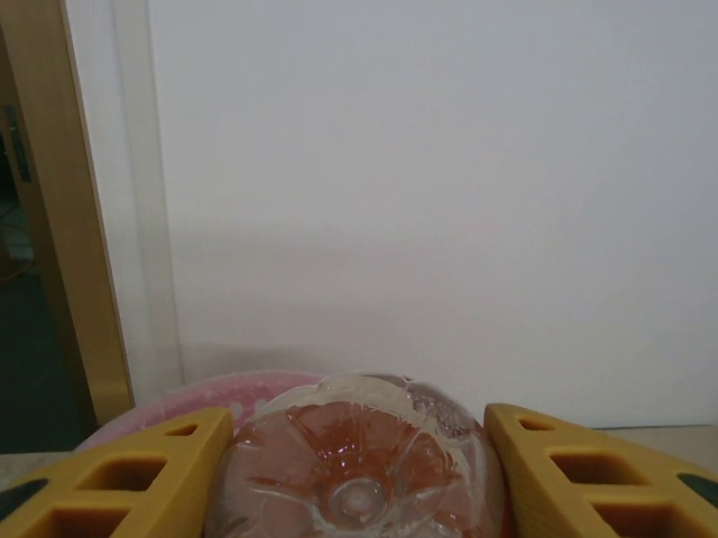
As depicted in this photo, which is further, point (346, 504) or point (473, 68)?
point (473, 68)

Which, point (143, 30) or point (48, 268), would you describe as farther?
point (48, 268)

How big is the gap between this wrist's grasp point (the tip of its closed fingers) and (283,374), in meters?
0.27

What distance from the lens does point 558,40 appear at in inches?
15.88

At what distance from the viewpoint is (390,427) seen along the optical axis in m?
0.08

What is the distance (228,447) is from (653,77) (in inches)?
20.57

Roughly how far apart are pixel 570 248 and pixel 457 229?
5.83 inches

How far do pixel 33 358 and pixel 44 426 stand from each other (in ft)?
1.23

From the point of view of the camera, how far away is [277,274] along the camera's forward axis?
49.2cm

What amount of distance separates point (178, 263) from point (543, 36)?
0.43 metres

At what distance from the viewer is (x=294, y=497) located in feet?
0.24

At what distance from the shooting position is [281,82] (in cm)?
39.5

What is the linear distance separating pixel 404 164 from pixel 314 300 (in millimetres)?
188

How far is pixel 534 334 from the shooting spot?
0.58 meters

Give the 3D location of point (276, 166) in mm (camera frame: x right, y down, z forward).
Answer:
(-77, -99, 432)

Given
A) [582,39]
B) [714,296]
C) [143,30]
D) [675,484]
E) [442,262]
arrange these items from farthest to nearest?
[714,296], [442,262], [582,39], [143,30], [675,484]

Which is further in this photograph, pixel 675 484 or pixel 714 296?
pixel 714 296

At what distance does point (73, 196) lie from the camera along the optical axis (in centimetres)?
41.4

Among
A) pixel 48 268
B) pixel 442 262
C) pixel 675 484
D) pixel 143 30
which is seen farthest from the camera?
pixel 48 268

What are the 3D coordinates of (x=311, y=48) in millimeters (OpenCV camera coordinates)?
(-38, -192, 384)

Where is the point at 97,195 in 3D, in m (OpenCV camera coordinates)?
(-0.250, -0.069, 0.421)

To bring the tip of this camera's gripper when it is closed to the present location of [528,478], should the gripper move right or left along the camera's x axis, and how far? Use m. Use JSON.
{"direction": "right", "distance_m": 0.028}

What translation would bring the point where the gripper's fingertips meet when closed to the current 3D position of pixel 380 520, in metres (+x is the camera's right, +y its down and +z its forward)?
(0.004, 0.008, -0.022)

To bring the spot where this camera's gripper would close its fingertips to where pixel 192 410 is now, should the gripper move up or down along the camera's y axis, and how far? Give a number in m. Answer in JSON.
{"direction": "down", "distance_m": 0.074}

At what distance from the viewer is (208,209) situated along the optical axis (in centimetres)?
44.7

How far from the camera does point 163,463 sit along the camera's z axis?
69 mm

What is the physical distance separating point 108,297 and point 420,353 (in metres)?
0.38
